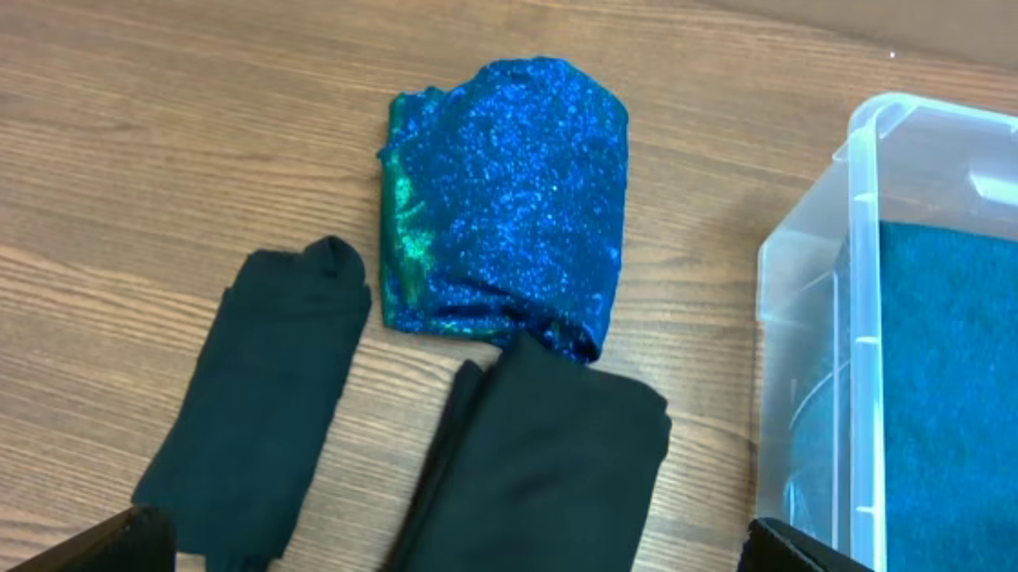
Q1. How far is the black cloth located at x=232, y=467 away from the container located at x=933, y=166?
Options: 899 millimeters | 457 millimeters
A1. 457 millimeters

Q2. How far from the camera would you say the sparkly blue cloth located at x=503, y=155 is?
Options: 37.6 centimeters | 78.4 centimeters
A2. 37.6 centimeters

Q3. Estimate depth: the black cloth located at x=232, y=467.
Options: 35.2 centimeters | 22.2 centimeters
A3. 35.2 centimeters

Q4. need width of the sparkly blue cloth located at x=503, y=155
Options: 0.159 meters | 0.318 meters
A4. 0.159 meters

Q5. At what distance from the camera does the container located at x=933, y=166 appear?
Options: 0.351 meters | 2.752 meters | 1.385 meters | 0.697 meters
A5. 0.351 meters

